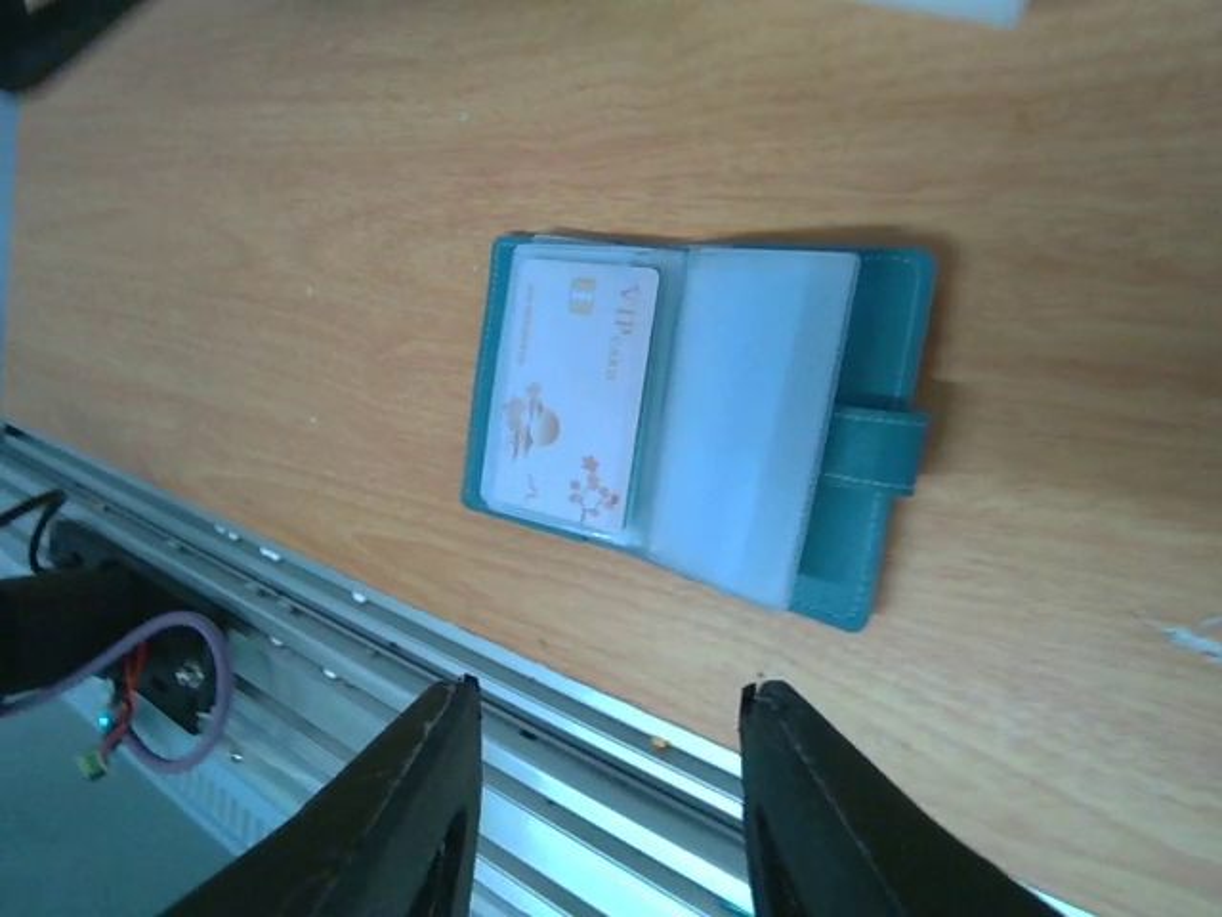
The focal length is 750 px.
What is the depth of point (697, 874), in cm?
24.6
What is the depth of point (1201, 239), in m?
0.170
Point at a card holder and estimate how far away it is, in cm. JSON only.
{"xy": [778, 438], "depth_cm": 20.0}
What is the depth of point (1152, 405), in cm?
17.6
